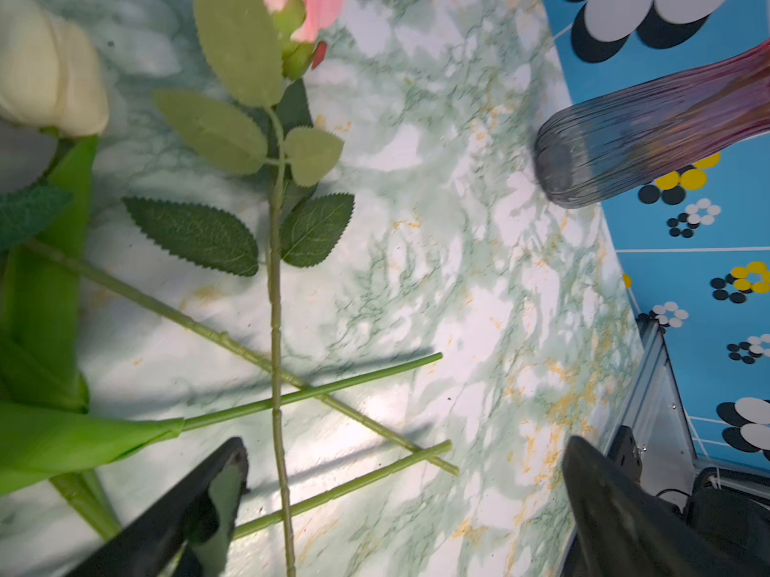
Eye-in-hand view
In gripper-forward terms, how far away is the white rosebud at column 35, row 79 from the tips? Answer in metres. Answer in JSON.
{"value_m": 0.060}
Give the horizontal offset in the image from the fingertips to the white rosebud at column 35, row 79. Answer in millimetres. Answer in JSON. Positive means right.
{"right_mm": -121}
